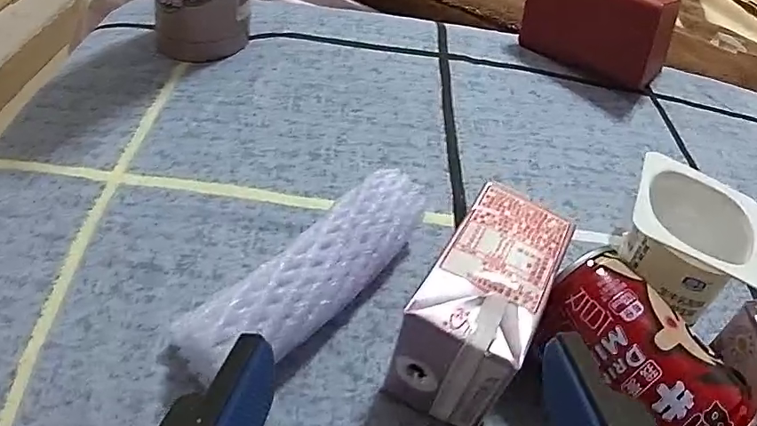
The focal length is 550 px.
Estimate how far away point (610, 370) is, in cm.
15.8
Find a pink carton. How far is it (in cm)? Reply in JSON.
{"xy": [466, 333], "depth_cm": 14.6}
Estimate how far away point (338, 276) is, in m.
0.188
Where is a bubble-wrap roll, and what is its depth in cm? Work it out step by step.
Pixel: (332, 261)
Edges: (283, 251), (332, 316)
Apparent size = sqrt((332 - 283)^2 + (316 - 251)^2) = 81 px
Physical size: about 2.8 cm
Distance from the camera = focal length * physical size / apparent size = 550 * 2.8 / 81 = 19.0 cm
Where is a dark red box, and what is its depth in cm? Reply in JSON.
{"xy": [603, 24], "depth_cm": 34.3}
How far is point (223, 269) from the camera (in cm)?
20.8
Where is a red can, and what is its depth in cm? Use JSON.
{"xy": [643, 345], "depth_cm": 15.6}
